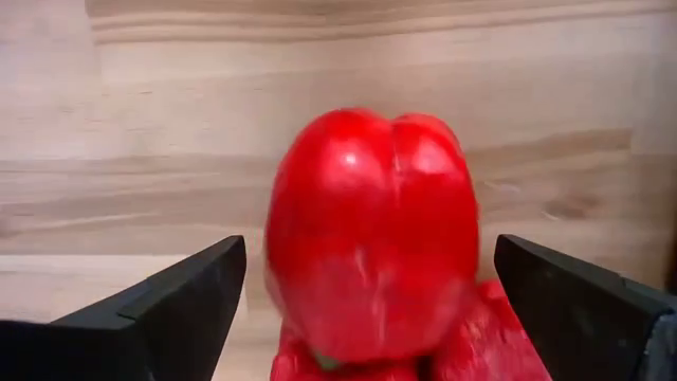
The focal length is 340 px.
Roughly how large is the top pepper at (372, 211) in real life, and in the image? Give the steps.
Real size ≈ 8.7 cm
Edges: (372, 113), (372, 361)
Size in pixels = 361 - 113 = 248 px
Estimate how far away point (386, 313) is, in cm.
11.6
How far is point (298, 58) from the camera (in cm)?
15.1
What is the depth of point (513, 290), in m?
0.097
